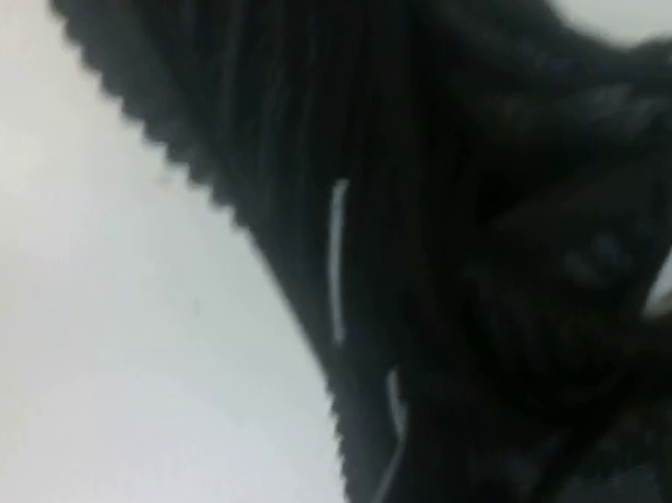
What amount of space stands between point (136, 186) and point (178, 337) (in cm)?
9.3

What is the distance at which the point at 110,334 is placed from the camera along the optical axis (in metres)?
0.45

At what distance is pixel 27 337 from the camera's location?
444mm

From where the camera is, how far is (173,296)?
1.494 feet

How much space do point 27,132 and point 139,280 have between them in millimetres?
115

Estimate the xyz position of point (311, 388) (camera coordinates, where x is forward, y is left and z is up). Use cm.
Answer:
(43.2, 1.2, -6.6)

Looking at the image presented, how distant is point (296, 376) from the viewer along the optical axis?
1.427ft

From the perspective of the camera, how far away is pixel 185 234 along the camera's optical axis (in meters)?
0.47

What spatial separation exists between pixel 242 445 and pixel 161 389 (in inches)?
1.92

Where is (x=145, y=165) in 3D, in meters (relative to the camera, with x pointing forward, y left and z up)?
(0.493, 0.104, 0.047)

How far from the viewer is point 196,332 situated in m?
0.45

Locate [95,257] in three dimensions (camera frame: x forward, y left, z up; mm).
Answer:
(466, 124, -3)

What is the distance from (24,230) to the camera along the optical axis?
0.47 metres

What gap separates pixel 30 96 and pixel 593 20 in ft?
1.08

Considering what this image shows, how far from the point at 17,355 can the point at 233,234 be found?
123 millimetres

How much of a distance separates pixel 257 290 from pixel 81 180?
0.12 metres

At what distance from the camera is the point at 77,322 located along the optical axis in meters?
0.45

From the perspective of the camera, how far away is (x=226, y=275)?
461mm
